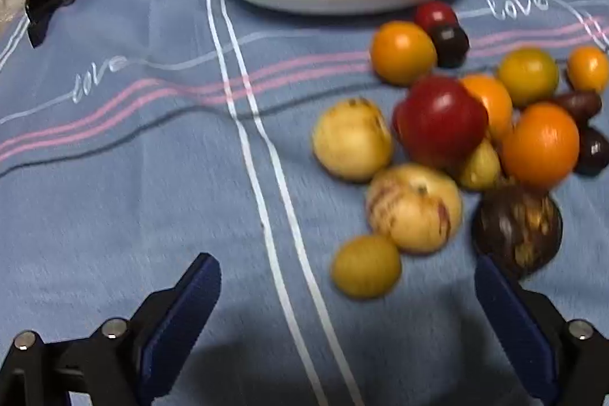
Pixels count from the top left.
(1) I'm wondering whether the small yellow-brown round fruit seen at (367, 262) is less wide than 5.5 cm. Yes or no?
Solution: Yes
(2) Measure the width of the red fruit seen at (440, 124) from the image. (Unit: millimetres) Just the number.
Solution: 36
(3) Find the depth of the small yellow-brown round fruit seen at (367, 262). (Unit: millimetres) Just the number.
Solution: 127
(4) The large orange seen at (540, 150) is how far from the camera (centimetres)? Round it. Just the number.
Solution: 14
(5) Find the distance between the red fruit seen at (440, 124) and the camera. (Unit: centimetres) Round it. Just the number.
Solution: 14
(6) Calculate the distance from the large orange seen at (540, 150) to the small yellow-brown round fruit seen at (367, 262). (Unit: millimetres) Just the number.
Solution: 93
